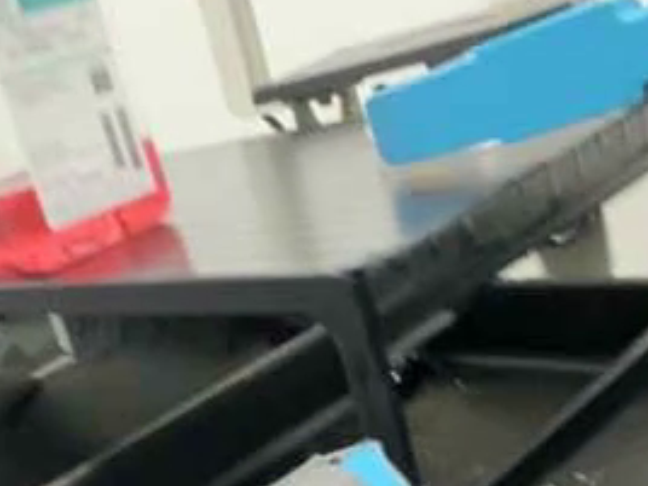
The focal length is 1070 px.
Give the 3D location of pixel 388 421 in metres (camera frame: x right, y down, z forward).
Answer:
(0.017, 0.047, 0.284)

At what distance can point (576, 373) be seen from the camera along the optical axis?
1.790 feet

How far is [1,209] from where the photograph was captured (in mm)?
394

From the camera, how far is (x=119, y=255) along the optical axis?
0.39m

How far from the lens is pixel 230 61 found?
756 millimetres

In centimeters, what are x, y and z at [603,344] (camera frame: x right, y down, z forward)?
(13.6, 5.1, 54.6)

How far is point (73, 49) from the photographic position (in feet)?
1.30

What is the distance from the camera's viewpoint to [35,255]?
392 millimetres

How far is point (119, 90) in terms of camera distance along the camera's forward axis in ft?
1.35

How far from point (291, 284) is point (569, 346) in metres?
0.30

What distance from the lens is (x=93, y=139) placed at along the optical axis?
0.40 metres

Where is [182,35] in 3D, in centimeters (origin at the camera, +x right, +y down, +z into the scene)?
(-13.4, -19.4, 103.4)

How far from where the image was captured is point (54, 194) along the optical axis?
15.35 inches

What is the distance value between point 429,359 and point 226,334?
21.0 cm
